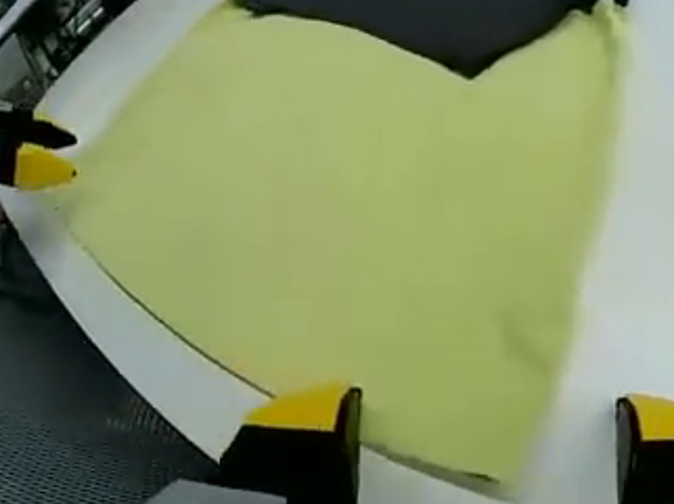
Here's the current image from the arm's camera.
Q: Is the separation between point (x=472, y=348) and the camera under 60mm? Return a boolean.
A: False
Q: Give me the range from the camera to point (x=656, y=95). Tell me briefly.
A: The camera depth at point (x=656, y=95) is 146mm.
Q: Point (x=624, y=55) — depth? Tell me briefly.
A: Point (x=624, y=55) lies at roughly 162mm from the camera.
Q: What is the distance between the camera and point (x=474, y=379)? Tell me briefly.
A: The distance from the camera to point (x=474, y=379) is 126mm.
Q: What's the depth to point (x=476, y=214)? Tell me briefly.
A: Point (x=476, y=214) lies at roughly 153mm from the camera.
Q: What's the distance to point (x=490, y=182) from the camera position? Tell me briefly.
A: The range from the camera to point (x=490, y=182) is 157mm.
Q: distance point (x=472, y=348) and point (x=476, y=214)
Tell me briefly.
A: From point (x=472, y=348) to point (x=476, y=214) it is 50mm.
